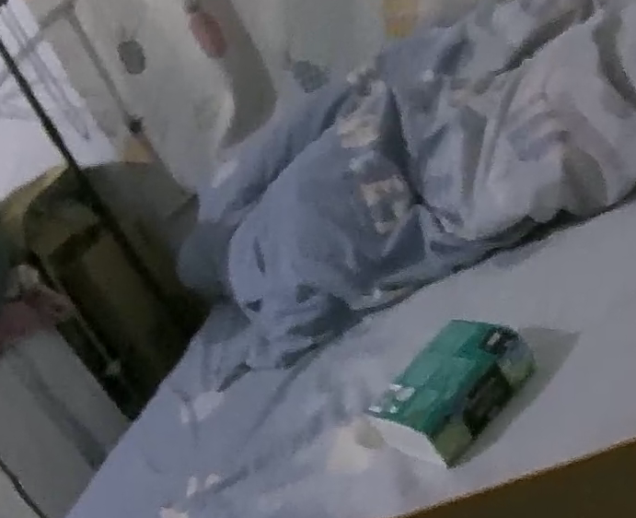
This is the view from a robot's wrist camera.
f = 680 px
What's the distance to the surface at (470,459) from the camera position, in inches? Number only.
20.0

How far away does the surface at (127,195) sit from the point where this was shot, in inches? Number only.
63.3

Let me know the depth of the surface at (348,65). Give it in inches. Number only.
53.4

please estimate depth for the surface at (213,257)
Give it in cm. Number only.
128.8

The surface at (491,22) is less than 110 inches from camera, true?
Yes.

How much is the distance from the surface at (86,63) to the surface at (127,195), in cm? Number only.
33.8

